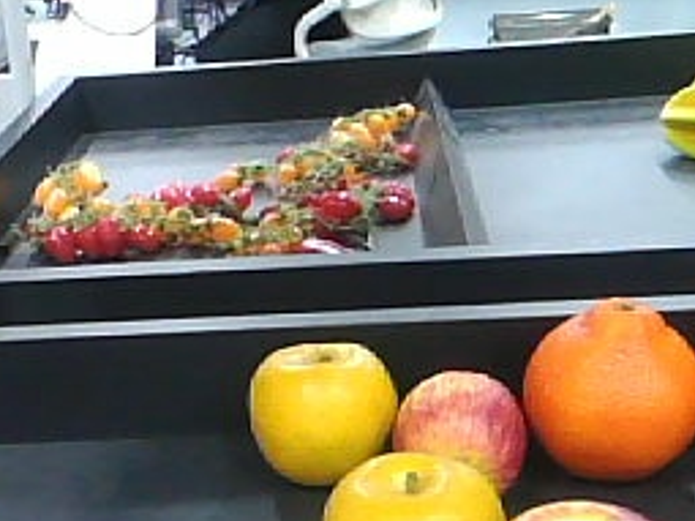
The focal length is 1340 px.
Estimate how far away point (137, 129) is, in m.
1.614
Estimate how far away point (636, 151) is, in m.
1.343
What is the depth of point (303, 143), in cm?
149.1
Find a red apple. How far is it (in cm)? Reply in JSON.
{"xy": [456, 415], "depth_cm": 70.0}
